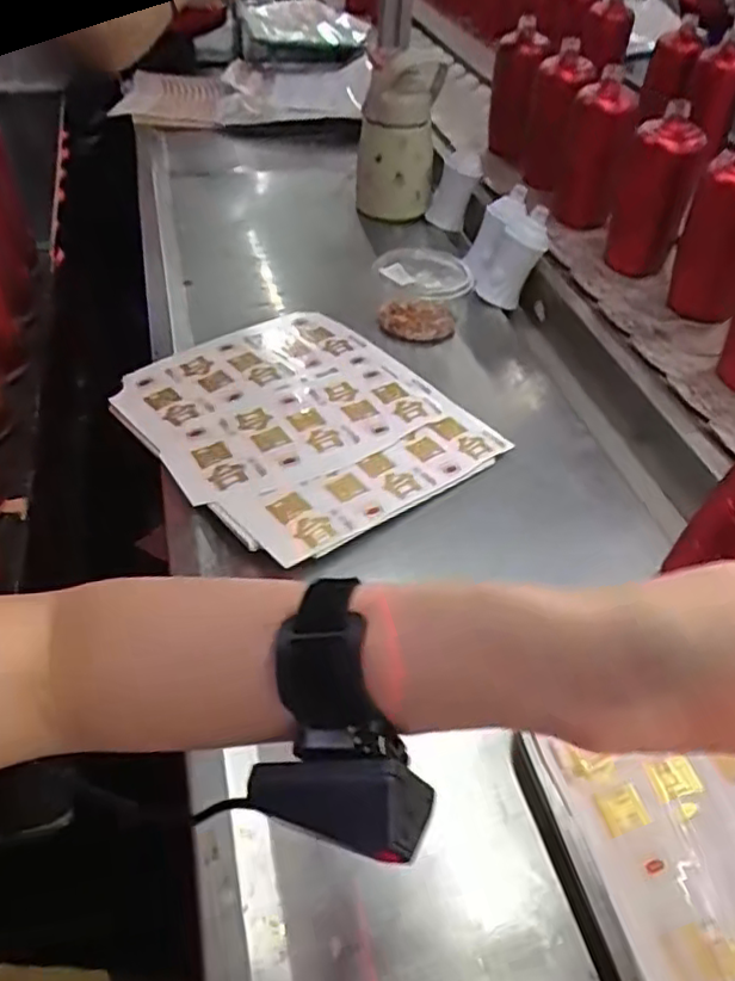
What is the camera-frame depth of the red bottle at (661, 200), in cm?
88.2
